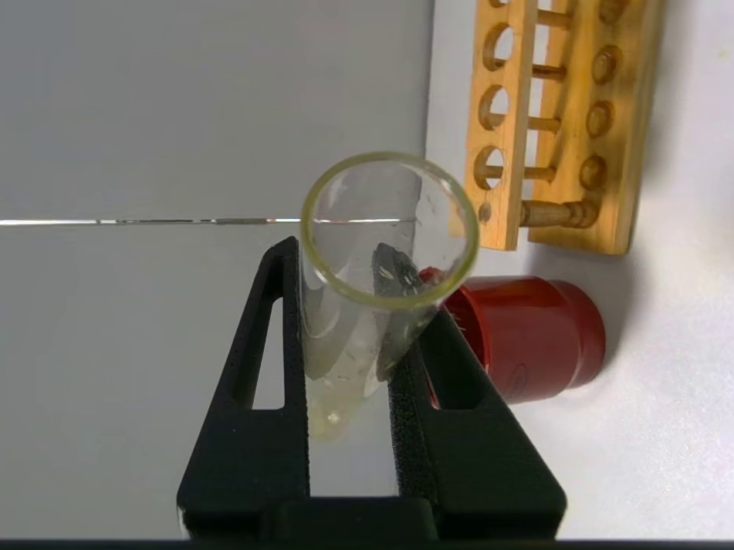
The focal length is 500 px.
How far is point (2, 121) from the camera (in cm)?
37.8
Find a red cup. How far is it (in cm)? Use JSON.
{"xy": [523, 340], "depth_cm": 27.0}
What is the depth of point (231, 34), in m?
0.409
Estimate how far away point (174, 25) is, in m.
0.396
